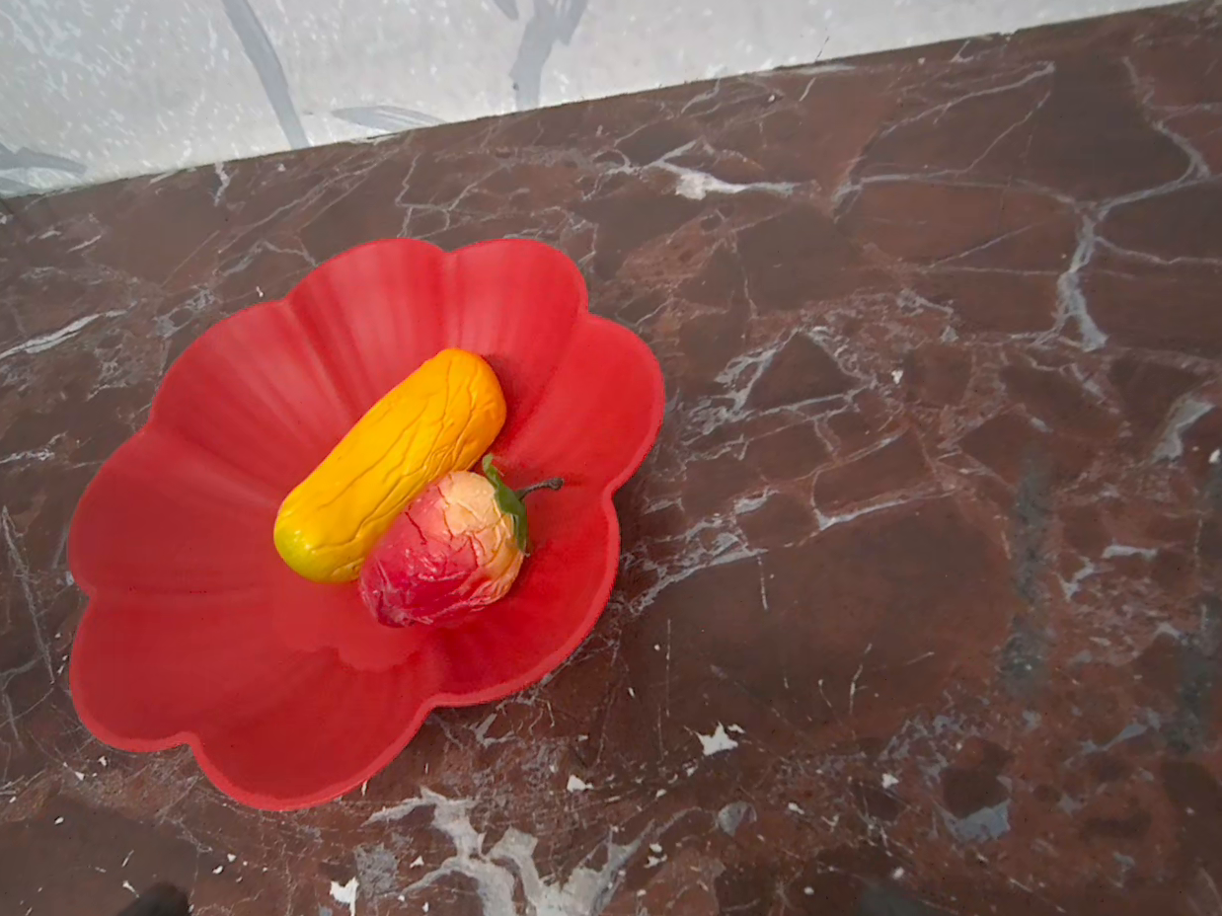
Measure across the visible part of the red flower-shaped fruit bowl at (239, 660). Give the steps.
Physical size ≈ 24.7 cm
Edges: (70, 682), (645, 345)
Size in the image = √((645 - 70)² + (682 - 345)²) = 666 px
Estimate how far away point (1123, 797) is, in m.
0.19
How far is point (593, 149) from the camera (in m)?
0.42
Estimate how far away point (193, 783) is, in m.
0.27
